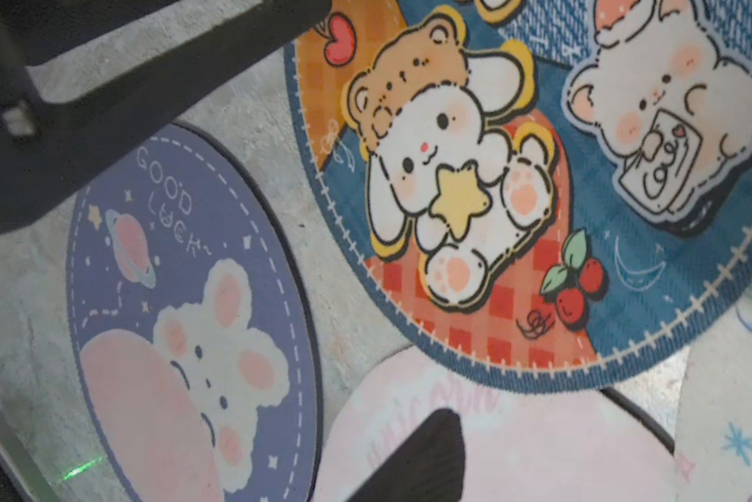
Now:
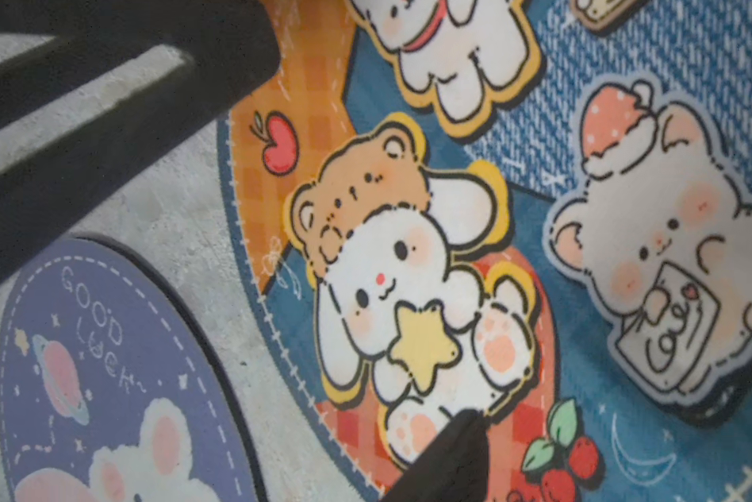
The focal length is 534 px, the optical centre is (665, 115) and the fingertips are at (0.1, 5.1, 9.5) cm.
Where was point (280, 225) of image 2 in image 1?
[338, 109]
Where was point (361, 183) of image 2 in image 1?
[409, 67]
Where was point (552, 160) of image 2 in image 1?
[570, 35]
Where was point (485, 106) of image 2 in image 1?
out of view
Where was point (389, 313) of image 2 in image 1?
[431, 175]
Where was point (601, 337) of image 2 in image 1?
[607, 176]
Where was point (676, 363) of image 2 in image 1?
[667, 189]
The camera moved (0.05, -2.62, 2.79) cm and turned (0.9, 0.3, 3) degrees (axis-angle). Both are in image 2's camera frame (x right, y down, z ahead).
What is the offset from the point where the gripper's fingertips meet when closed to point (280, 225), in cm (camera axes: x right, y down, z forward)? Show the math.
Match in image 1: (338, 109)
Lens distortion: small
Corrected for the turn = (338, 109) rotated by (-0.9, -0.3, -3) degrees = (334, 135)
Shift in y = 135 − 225 = -90 px
Pixels from centre = 135 − 115 = 20 px
Depth = (focal length × move down − pixels from centre × move ahead) ÷ shift = (534 × (-2.62) − 20 × 2.79) ÷ (-90) = (-1399.08 − 55.8) ÷ (-90) = -1454.88 ÷ (-90) = 16.2 cm
Right of the camera ≈ -11.7 cm
Down from the camera ≈ 3.1 cm
From the fingertips = (right, down, depth) − fingertips = (-11.7, 3.1, 16.2) − (0.1, 5.1, 9.5) = (-11.8, -2.0, 6.7) cm
Between the fingers? no
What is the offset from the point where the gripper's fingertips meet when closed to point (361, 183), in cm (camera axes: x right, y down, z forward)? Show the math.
Match in image 1: (409, 67)
Lens distortion: small, but non-square pixels can throw off triangulation
Estimated depth ≈ 14.1 cm
Right of the camera = (x − centre x) × depth ÷ focal length = (361 − 665) × 14.1 ÷ 534 = -8.0 cm
Down from the camera = (y − centre y) × depth ÷ focal length = (183 − 115) × 14.1 ÷ 534 = 1.8 cm
From the fingertips = (right, down, depth) − fingertips = (-8.0, 1.8, 14.1) − (0.1, 5.1, 9.5) = (-8.1, -3.3, 4.6) cm
Between the fingers? no
